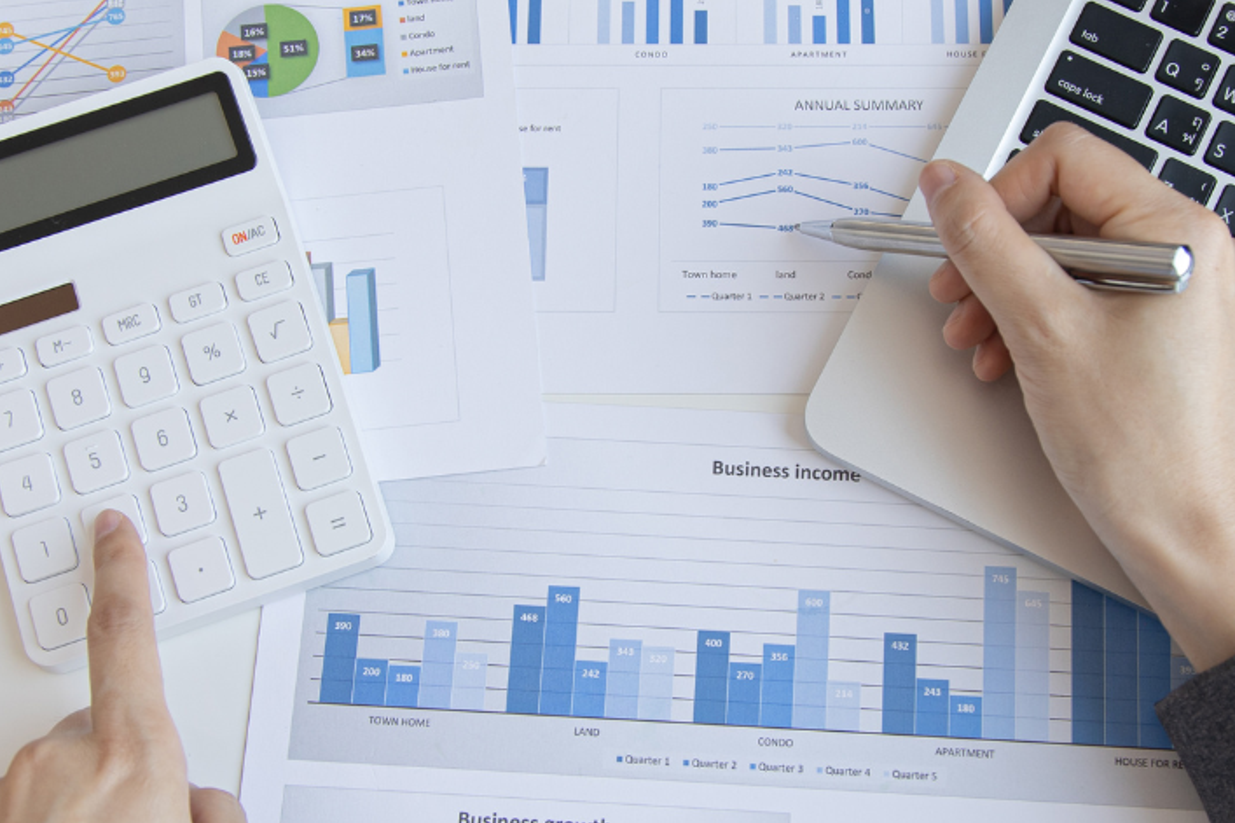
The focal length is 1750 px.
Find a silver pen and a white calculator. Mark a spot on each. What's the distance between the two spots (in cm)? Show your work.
Silver pen: at (1057, 247), depth ≈ 45.5 cm
White calculator: at (140, 355), depth ≈ 48.4 cm
Gap in the image plane ≈ 24.8 cm
Depth gap = 48.4 − 45.5 = 2.9 cm
Straight-line distance = √(gap in the image plane² + depth gap²) = √(24.8² + 2.9²) = 25.0 cm
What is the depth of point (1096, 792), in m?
0.471
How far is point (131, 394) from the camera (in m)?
0.482
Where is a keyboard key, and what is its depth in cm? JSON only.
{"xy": [1085, 124], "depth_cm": 48.3}
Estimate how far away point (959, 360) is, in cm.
48.7
